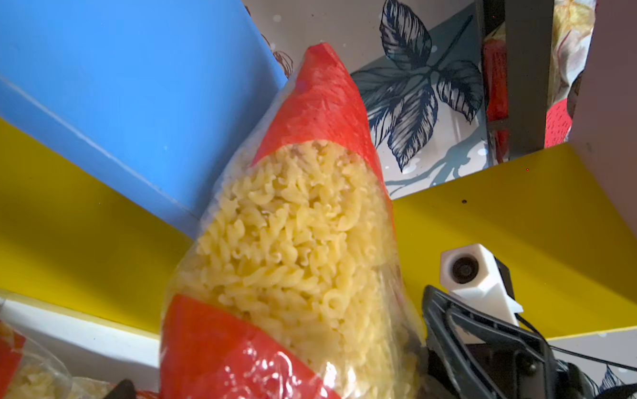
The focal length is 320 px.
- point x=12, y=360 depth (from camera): 124 mm
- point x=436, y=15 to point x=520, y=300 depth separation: 114 mm
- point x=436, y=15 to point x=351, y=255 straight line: 483 mm
